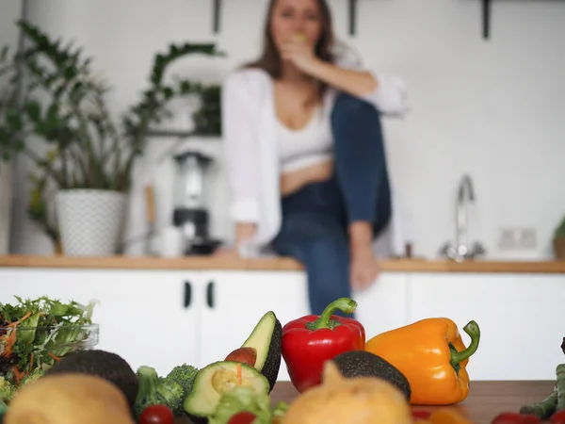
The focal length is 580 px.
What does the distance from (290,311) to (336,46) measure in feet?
3.12

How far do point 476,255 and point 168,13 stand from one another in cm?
149

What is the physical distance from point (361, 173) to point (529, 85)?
3.54 ft

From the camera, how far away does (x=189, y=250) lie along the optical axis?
1.93 meters

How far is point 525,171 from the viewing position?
222cm

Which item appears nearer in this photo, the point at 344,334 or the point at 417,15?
the point at 344,334

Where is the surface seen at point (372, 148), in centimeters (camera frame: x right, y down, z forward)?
(25, -18, 160)

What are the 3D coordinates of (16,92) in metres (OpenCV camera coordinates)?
(-0.97, -0.44, 2.12)

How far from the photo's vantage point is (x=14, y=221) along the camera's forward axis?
213cm

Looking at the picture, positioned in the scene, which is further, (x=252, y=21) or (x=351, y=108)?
(x=252, y=21)

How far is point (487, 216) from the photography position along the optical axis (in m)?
2.21

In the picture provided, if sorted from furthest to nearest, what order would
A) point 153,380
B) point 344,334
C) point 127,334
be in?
point 127,334 → point 344,334 → point 153,380

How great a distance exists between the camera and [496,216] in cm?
221

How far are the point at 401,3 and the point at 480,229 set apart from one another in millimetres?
929

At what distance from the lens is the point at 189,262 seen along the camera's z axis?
1.66 meters

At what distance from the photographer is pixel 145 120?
2.00 metres

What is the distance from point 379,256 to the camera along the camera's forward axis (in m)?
1.89

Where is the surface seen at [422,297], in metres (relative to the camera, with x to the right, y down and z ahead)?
(0.41, 0.25, 1.69)

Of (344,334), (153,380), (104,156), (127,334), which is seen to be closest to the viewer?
(153,380)

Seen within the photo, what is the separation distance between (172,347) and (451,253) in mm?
1075

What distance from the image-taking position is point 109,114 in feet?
7.14

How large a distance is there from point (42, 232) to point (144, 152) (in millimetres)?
477
